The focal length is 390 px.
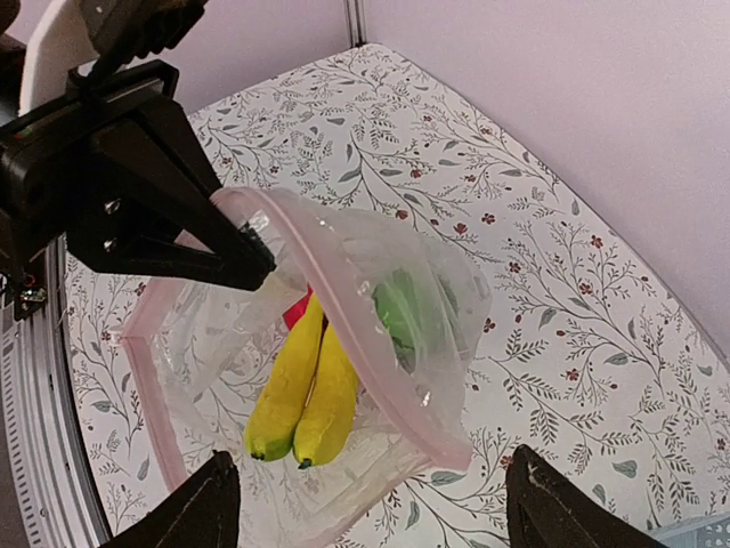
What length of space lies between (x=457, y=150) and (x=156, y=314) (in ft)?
1.553

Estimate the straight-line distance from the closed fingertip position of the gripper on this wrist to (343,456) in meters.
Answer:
0.269

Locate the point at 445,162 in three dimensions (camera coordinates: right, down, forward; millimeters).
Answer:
(109, -150, 518)

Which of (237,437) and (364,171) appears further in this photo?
(364,171)

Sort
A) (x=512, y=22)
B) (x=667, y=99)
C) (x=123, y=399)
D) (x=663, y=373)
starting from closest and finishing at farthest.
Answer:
(x=667, y=99)
(x=663, y=373)
(x=123, y=399)
(x=512, y=22)

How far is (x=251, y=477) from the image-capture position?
0.326 m

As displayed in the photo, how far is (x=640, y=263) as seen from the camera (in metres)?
0.410

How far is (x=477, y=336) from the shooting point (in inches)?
15.16

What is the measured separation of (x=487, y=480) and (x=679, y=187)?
37.4 cm

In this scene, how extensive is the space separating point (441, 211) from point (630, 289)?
25.5 cm

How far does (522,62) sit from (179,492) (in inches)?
22.34

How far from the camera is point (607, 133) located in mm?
392

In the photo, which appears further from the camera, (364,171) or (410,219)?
(364,171)

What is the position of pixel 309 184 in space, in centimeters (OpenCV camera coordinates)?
(-7.7, -11.8, 51.5)

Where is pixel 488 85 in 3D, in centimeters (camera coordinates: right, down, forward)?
(18.9, -28.8, 53.5)

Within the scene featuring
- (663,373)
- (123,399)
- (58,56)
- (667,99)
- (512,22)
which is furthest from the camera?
(512,22)

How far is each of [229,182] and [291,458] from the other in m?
0.388

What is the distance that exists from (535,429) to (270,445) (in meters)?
0.262

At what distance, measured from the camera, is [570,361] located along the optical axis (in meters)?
0.359

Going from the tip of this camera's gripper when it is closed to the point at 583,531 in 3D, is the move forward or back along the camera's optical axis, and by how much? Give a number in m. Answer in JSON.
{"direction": "back", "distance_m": 0.041}

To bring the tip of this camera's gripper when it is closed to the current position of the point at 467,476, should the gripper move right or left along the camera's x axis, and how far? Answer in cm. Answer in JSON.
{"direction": "right", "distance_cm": 9.0}

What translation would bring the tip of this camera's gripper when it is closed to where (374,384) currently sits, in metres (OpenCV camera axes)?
(0.001, -0.023, 0.005)

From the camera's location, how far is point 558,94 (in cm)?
42.8

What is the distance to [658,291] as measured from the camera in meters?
0.386

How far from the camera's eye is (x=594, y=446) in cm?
31.0

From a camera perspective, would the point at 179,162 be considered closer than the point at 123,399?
Yes

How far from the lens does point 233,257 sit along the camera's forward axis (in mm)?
134
